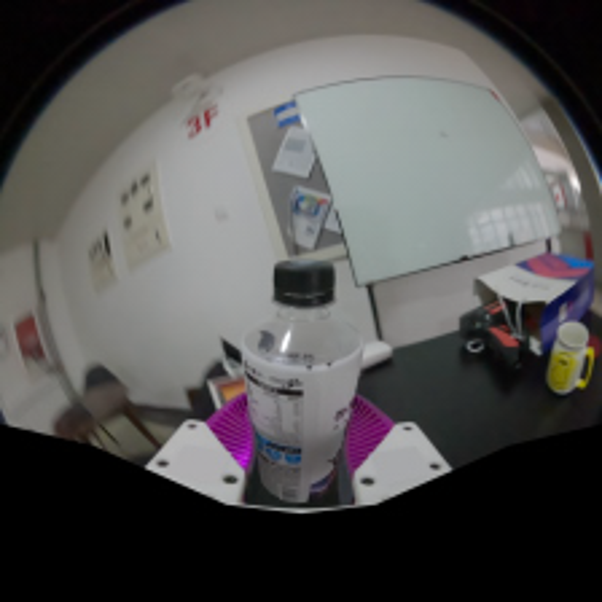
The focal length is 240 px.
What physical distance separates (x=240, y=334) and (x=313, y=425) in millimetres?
1426

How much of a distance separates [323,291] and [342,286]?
1.164 metres

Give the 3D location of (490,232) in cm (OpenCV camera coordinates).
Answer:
(71.4, -25.6, 63.7)

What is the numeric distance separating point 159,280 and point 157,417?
4.583 feet

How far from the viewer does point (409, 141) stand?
2.195 ft

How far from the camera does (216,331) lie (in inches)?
58.71

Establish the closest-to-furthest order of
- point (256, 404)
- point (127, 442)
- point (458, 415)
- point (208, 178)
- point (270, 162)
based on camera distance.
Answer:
point (256, 404), point (458, 415), point (270, 162), point (208, 178), point (127, 442)

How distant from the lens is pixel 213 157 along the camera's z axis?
3.939 ft

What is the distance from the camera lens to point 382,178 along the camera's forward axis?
72.1cm

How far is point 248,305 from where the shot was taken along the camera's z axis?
1.392m

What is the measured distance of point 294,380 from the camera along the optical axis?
0.086 m

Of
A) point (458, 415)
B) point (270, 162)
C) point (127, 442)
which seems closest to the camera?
point (458, 415)

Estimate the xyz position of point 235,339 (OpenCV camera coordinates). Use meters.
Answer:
(-0.431, 0.258, 1.476)

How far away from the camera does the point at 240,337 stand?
1.461m

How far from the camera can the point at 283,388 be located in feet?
0.288

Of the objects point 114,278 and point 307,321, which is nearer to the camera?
point 307,321

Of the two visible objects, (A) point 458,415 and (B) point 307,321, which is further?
(A) point 458,415

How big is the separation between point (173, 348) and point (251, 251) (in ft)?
3.344

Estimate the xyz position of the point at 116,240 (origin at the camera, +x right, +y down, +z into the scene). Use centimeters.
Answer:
(-160.4, -51.9, 150.9)

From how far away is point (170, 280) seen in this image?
57.89 inches

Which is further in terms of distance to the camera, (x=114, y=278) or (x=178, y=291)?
(x=114, y=278)

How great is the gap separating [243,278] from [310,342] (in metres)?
1.318

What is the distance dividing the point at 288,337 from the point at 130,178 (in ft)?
7.041
